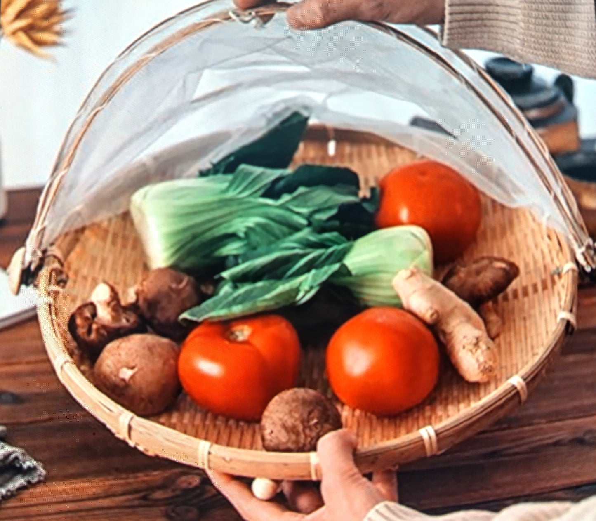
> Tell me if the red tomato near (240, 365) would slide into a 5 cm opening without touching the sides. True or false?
False
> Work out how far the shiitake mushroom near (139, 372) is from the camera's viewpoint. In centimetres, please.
Around 93.6 cm.
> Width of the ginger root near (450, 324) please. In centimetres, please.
Just about 2.6 cm.
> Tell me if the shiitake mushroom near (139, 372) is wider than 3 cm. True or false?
True
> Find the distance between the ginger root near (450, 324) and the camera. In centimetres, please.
96.1 cm, roughly.
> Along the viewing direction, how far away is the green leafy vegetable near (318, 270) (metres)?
0.994 m from the camera.
